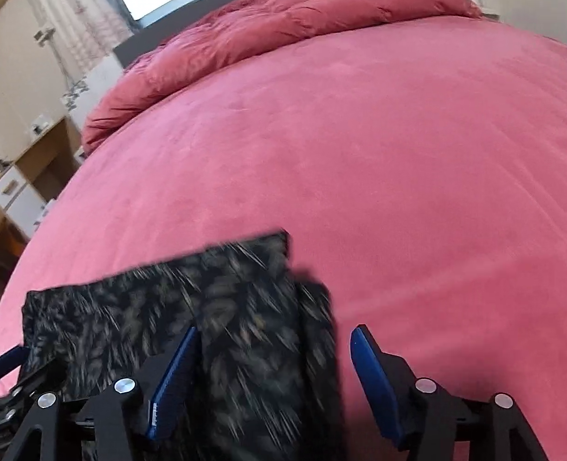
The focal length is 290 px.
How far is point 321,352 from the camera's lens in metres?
0.118

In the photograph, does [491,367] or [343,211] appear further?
[343,211]

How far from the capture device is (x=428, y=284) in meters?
0.135

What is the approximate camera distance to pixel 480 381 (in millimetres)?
92

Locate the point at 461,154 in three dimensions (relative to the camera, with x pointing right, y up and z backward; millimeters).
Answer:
(140, 63, -191)

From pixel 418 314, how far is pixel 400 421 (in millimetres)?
76

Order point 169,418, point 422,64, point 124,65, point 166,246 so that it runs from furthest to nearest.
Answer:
point 124,65 → point 422,64 → point 166,246 → point 169,418

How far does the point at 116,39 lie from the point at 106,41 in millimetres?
74

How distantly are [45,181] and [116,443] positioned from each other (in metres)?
2.452

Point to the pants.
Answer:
(230,343)

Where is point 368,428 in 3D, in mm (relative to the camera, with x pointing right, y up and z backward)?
(37, -82, -96)

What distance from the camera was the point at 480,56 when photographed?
1.101ft

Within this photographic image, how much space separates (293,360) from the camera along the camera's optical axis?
110mm

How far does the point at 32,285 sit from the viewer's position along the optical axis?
32.5 cm

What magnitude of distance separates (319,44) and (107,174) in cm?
60.0

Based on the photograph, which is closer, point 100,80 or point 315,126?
point 315,126

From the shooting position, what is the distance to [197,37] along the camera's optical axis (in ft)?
2.926

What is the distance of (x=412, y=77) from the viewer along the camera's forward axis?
32.1 centimetres
